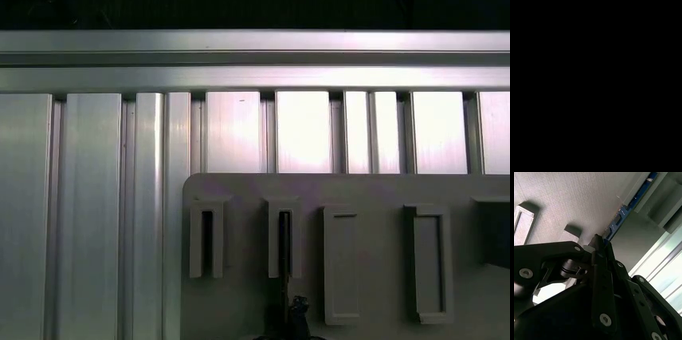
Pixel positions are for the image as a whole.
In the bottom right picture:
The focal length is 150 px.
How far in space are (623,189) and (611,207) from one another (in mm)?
19

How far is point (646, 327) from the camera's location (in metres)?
0.070

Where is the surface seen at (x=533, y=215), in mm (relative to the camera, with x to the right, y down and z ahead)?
(-60, -38, 137)

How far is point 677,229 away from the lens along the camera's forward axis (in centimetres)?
16.2

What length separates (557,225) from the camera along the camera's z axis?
0.503 ft

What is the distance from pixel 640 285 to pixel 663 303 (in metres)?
0.020

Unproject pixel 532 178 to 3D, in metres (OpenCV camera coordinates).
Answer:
(-0.058, -0.069, 0.131)

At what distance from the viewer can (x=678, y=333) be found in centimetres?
8.4

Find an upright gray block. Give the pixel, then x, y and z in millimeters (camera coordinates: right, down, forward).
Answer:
(661, 176), at (45, -56, 110)

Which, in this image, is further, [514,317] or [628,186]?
[628,186]

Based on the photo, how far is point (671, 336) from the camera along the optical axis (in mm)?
87

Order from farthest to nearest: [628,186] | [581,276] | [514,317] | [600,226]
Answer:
[600,226]
[628,186]
[581,276]
[514,317]

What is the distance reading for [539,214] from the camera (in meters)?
0.147

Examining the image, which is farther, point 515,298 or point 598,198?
point 598,198

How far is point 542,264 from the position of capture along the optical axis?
0.087 metres

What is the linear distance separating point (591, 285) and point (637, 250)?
0.098 metres

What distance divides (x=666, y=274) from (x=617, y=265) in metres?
0.096

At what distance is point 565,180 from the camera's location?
0.433 ft
